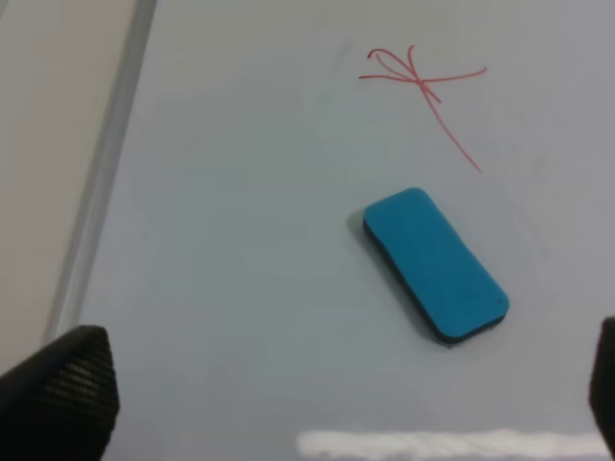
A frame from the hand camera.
What is the depth value of the spot at (x=42, y=306)?
1. 62.5 cm
2. 24.1 cm
3. 100.6 cm
4. 38.9 cm
4. 38.9 cm
i need the depth for the spot at (x=126, y=79)
1. 102.1 cm
2. 47.0 cm
3. 221.6 cm
2. 47.0 cm
Estimate depth: the spot at (x=356, y=265).
1. 124.8 cm
2. 69.7 cm
3. 38.9 cm
4. 223.5 cm
3. 38.9 cm
How far off is the spot at (x=430, y=209) from whoever took this picture?
1. 4.1 cm
2. 18.3 cm
3. 8.6 cm
4. 38.7 cm
4. 38.7 cm
From where this photo was taken, how far away is the spot at (x=460, y=446)?
1. 57.4 cm
2. 33.4 cm
3. 98.5 cm
2. 33.4 cm
Find the depth of the spot at (x=223, y=127).
1. 23.3 cm
2. 44.4 cm
2. 44.4 cm
need distance the spot at (x=460, y=446) to the spot at (x=356, y=265)
1. 12.5 cm
2. 5.8 cm
3. 27.0 cm
4. 58.0 cm
1. 12.5 cm
Depth to the spot at (x=507, y=230), please.
1. 27.2 cm
2. 39.4 cm
2. 39.4 cm
